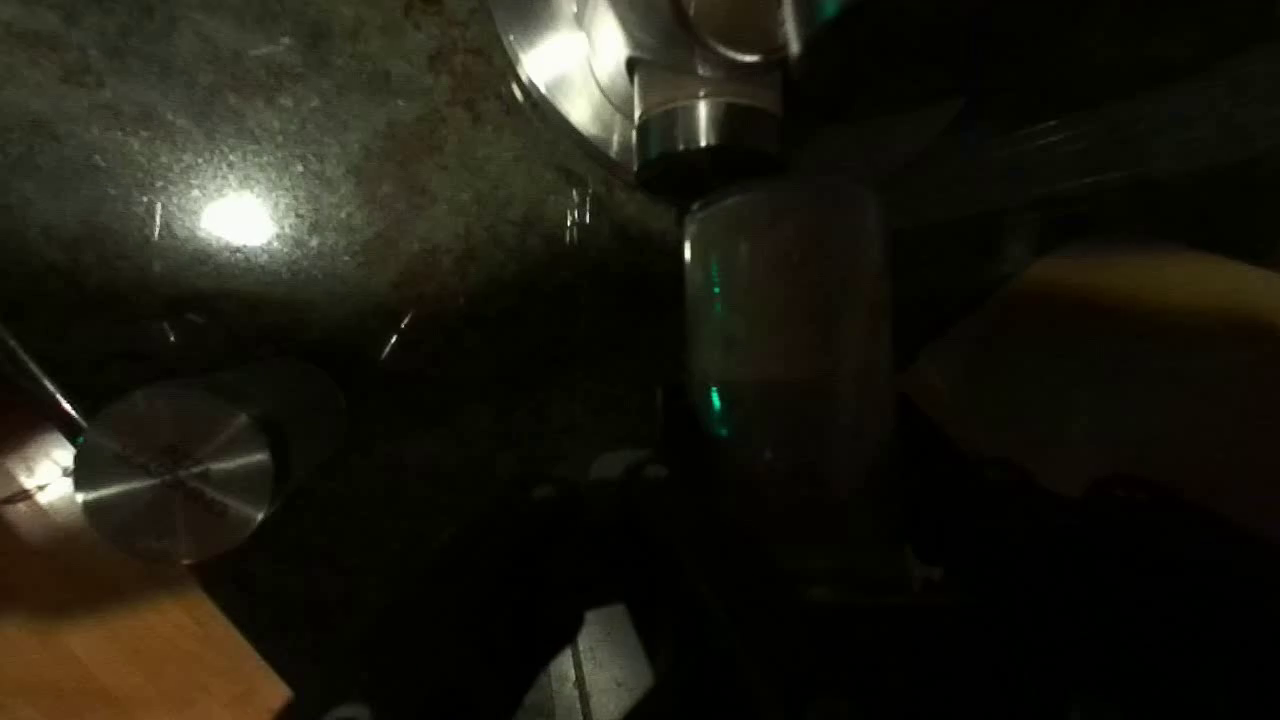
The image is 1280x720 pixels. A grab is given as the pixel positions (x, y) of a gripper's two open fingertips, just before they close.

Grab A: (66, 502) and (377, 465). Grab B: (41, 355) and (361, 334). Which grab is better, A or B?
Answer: A

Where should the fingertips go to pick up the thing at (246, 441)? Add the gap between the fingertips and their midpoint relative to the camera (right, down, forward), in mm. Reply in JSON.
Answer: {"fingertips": [[153, 347], [289, 550]], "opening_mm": 67, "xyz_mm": [-117, 25, 204]}

